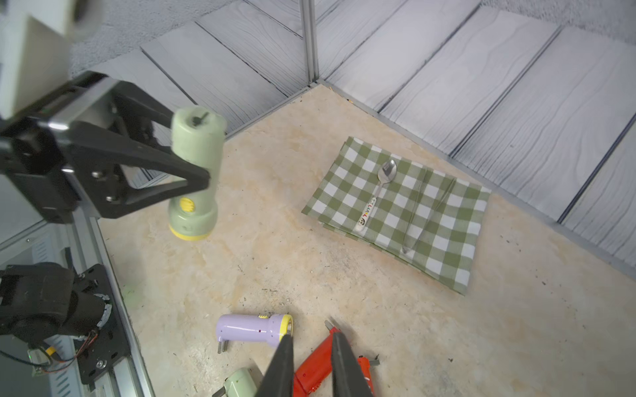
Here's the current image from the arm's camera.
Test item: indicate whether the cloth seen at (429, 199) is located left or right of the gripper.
right
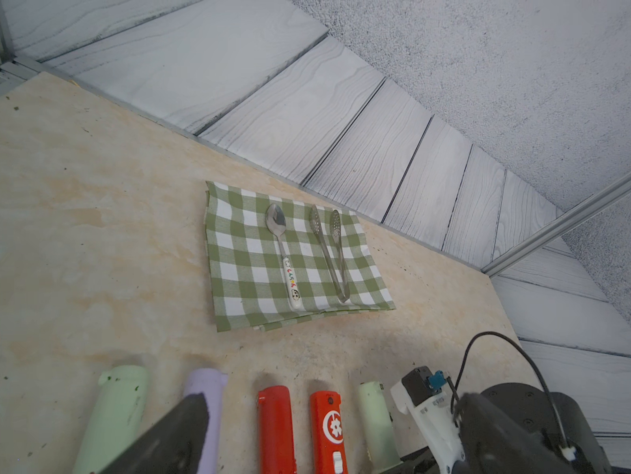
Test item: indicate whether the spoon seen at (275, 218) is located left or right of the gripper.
left
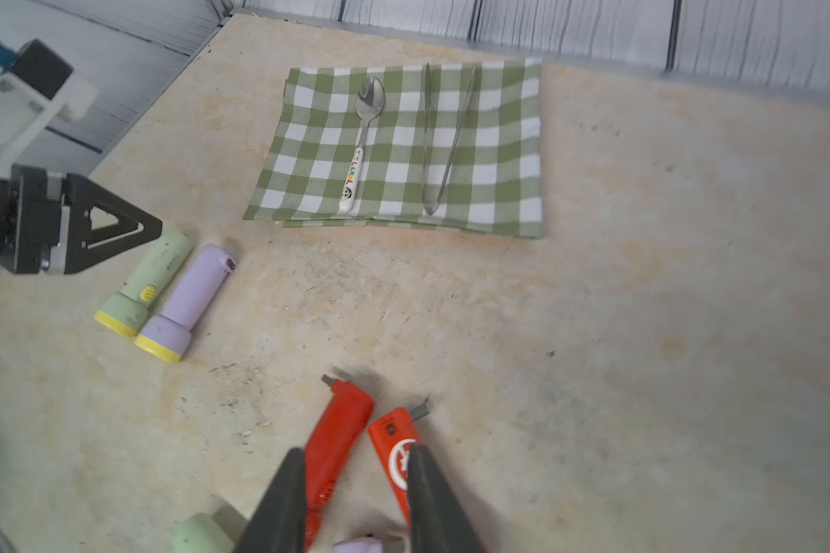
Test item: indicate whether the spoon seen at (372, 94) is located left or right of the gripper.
right
